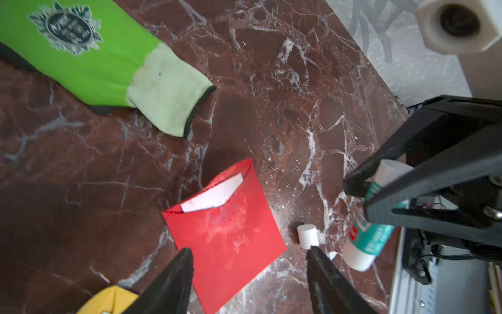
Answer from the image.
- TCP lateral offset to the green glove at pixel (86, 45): left 0.146 metres
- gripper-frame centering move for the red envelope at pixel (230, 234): left 0.021 metres, down 0.074 metres
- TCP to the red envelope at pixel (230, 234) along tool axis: 0.076 metres
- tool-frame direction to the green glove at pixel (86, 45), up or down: up
